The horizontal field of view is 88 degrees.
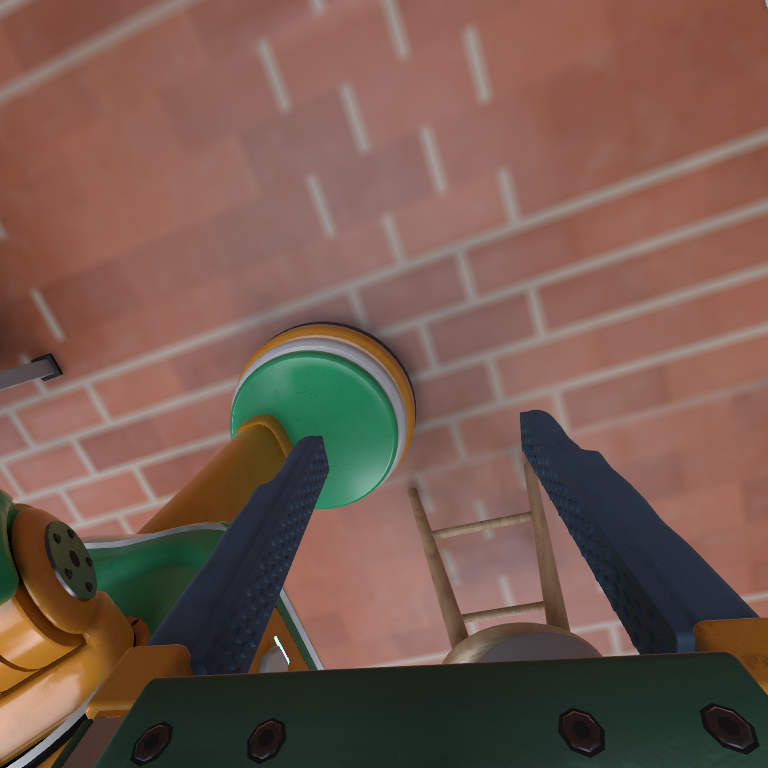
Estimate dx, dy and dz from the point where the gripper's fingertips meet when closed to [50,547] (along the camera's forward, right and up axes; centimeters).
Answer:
(1.5, -16.7, -5.0)

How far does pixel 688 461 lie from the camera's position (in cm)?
97.6

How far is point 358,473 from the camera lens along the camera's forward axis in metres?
0.828

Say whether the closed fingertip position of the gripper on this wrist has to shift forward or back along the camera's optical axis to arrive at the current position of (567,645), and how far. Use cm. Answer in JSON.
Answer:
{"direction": "forward", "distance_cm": 38.2}

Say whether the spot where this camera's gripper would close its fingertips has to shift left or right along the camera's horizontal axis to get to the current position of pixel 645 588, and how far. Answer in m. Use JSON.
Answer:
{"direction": "right", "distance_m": 0.033}

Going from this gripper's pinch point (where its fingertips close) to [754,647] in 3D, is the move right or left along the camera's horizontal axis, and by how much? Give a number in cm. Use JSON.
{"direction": "right", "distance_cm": 3.9}

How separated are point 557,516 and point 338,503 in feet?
1.954

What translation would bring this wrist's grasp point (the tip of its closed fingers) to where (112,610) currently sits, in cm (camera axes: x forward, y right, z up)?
(4.0, -15.6, -9.3)

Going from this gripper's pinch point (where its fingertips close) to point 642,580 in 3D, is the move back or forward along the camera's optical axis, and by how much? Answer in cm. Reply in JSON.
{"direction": "back", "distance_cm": 9.1}

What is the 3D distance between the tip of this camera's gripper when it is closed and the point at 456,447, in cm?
87.4

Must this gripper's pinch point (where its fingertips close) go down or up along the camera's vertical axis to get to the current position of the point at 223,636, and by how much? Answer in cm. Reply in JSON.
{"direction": "down", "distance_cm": 2.7}

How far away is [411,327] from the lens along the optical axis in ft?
3.050

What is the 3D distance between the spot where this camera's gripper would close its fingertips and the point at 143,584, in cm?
23.3

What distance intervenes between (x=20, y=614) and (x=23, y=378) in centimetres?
106.0

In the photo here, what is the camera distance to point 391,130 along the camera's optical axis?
0.813 m

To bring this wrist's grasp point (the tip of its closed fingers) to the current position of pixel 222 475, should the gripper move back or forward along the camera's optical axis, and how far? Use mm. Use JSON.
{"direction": "forward", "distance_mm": 432}

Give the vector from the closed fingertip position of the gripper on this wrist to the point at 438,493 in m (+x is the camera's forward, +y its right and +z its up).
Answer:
(0.889, 0.129, -0.266)

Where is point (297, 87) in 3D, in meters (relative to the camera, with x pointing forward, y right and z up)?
(0.803, -0.175, 0.599)

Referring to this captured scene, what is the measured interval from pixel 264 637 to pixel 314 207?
818 millimetres

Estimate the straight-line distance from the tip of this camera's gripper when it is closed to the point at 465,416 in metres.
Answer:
0.842
